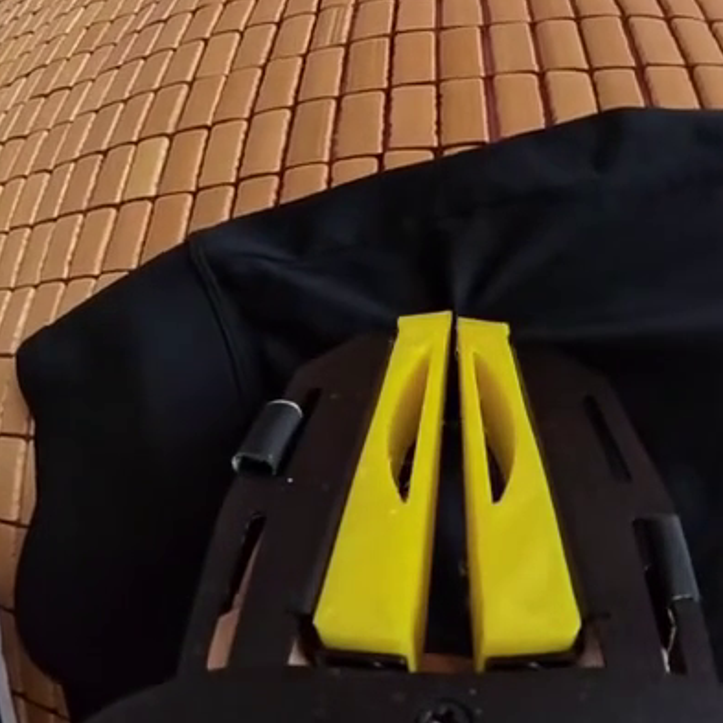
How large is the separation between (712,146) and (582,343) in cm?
11.1

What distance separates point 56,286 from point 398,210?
19.4 centimetres

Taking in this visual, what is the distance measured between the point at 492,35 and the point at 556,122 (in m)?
0.07

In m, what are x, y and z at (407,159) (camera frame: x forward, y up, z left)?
(0.219, 0.090, -0.018)

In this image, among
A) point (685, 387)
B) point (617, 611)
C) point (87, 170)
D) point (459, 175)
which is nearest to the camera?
point (617, 611)

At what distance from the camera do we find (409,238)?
0.20 meters

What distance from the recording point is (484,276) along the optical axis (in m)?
0.18

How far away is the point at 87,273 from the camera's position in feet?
0.84

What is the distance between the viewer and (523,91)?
216 mm

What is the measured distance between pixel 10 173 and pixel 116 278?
173mm

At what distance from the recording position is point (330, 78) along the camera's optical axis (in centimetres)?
25.2

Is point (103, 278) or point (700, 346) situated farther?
point (103, 278)

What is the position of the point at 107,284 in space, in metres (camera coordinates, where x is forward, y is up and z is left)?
(0.251, 0.037, 0.131)

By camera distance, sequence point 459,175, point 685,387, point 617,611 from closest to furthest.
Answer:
point 617,611, point 685,387, point 459,175

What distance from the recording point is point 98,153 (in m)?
0.29

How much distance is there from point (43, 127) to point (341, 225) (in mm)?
280

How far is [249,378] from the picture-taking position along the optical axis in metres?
0.20

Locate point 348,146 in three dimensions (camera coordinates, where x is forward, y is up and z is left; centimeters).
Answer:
(23.1, 10.0, 0.9)

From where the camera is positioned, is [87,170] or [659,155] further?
[87,170]

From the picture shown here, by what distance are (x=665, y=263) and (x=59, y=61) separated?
0.47 m

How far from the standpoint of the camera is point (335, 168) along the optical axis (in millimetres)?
229

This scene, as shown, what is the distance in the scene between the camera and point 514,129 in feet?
0.69

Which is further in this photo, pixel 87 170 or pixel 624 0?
pixel 87 170
